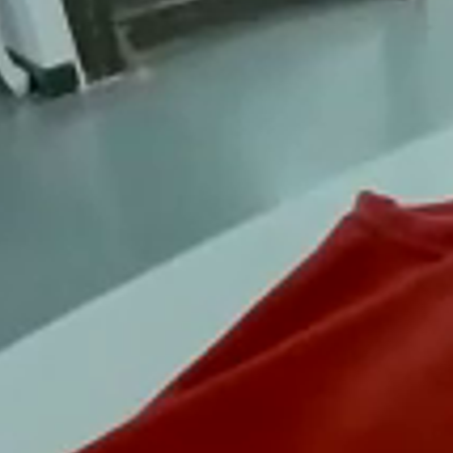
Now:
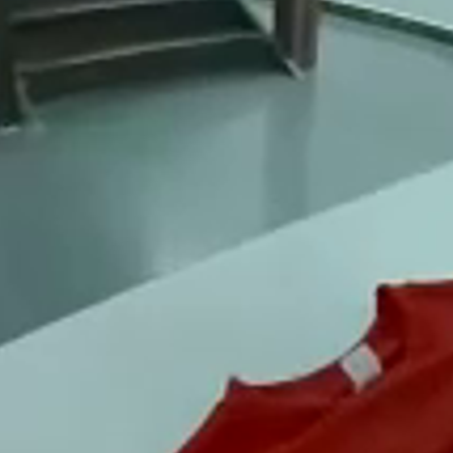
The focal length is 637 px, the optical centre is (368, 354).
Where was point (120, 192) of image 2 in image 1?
[233, 127]
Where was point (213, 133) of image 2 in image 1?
[326, 60]
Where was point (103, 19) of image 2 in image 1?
out of view
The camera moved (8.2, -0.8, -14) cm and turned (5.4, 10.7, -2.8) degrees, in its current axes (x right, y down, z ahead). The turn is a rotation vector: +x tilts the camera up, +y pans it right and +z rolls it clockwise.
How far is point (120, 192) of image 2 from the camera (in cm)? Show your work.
Match in image 1: (233, 127)
Lens distortion: too large to triangulate
Depth by eye ≈ 163.0 cm
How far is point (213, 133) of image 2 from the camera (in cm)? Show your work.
Match in image 1: (326, 60)
Lens distortion: too large to triangulate
Depth by eye ≈ 203.0 cm
